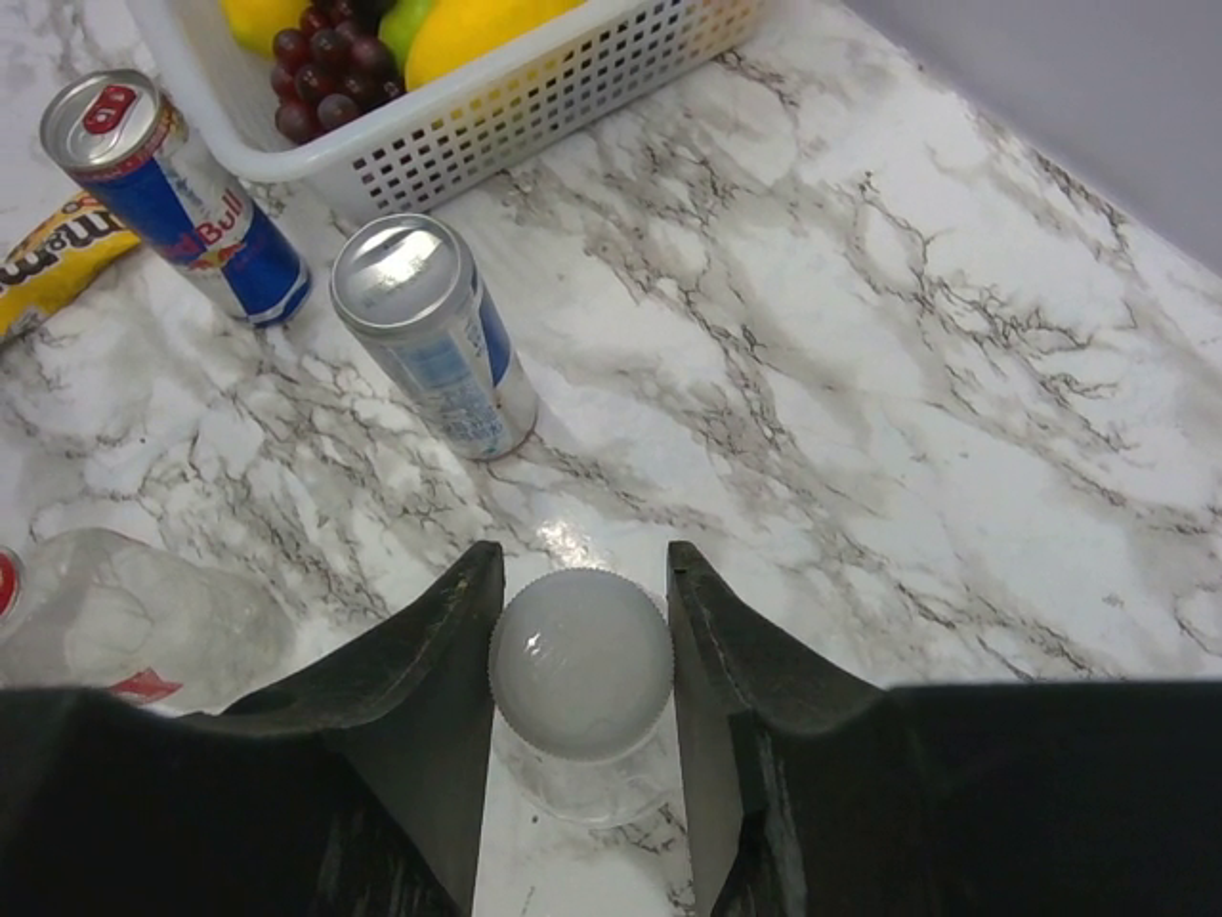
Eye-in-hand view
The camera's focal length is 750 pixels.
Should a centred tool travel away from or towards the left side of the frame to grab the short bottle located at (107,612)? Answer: towards
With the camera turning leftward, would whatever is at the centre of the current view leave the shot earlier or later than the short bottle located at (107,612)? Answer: earlier
